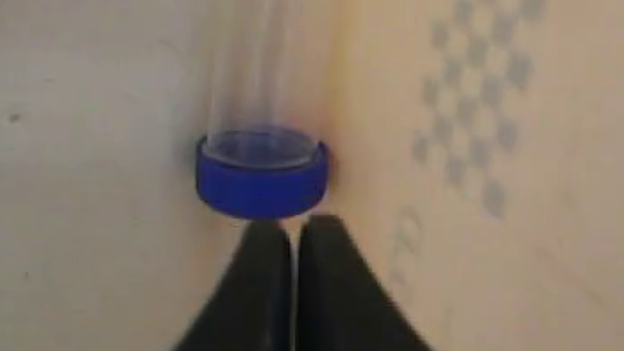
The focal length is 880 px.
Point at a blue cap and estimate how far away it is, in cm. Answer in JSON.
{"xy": [238, 192], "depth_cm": 22.1}
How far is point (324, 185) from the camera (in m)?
0.232
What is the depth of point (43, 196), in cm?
22.5
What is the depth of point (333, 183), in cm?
23.7
